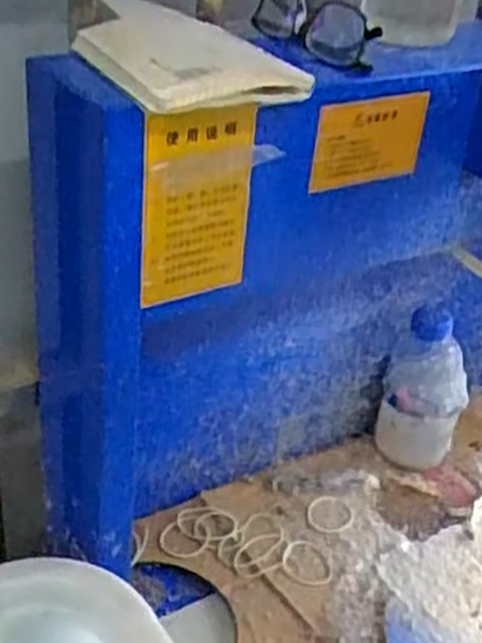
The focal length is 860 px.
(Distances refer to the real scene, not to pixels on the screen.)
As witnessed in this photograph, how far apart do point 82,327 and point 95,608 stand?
0.711 feet

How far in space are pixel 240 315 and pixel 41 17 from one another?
295 millimetres

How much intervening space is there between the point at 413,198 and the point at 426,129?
0.05 m

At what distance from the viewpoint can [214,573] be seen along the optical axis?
30.79 inches

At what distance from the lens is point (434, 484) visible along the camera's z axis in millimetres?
912

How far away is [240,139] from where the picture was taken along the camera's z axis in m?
0.55

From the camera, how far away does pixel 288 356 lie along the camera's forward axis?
845 millimetres

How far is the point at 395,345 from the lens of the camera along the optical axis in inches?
36.19

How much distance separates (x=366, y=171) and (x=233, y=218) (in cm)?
11.5

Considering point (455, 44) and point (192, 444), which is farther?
point (192, 444)

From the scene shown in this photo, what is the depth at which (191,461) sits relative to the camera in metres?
0.83

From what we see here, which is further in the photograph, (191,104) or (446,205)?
(446,205)

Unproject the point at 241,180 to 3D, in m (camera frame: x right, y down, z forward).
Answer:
(0.000, -0.089, 0.551)

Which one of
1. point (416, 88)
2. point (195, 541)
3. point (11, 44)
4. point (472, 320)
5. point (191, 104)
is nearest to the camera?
point (191, 104)

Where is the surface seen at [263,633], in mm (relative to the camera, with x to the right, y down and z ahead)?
(20, 268, 723)

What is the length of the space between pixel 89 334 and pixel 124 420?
0.11 metres

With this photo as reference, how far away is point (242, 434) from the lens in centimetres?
85.6

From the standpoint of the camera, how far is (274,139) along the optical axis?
1.811 feet

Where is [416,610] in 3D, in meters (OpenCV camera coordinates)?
(0.156, 0.257, 0.754)

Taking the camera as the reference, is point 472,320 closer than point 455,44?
No

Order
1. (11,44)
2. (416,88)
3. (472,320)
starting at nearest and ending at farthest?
(416,88) → (11,44) → (472,320)

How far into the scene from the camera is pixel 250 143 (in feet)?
1.80

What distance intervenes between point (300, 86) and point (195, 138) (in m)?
0.07
